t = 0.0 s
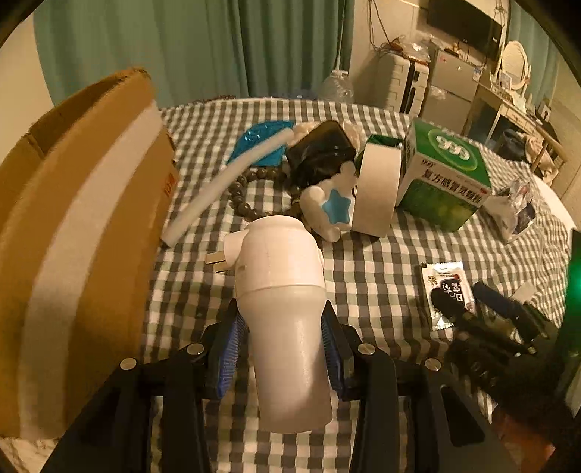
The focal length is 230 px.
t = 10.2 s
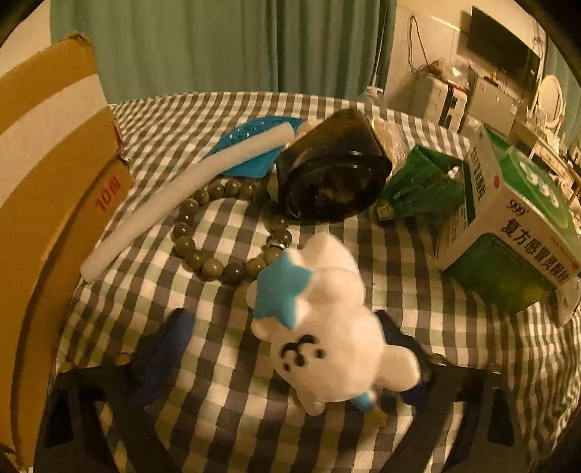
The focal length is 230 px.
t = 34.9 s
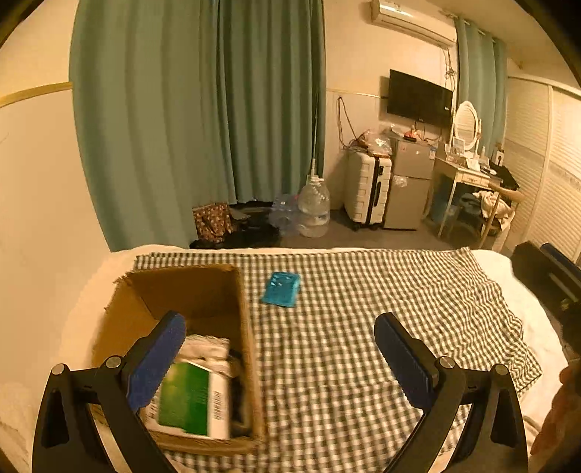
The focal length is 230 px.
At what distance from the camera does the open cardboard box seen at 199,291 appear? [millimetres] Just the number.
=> 376
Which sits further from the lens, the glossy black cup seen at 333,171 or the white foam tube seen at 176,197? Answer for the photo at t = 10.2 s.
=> white foam tube
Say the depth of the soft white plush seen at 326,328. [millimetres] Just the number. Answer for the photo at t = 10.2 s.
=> 67
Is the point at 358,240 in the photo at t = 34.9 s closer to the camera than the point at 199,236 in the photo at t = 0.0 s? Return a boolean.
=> false
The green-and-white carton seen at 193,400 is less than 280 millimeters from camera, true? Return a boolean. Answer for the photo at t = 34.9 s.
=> true
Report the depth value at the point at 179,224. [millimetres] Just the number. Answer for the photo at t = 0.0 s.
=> 201
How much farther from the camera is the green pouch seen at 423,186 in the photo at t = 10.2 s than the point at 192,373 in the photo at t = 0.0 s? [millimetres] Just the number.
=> 62
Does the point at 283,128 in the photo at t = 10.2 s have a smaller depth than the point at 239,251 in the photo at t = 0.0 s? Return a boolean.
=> false
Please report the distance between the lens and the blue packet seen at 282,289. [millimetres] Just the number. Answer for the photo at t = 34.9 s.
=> 498
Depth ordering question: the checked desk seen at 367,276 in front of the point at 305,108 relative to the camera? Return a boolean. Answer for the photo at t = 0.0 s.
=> true
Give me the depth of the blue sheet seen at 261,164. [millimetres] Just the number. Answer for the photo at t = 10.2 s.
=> 158
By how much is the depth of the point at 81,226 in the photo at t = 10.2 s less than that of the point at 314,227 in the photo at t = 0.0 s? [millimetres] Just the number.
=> 89
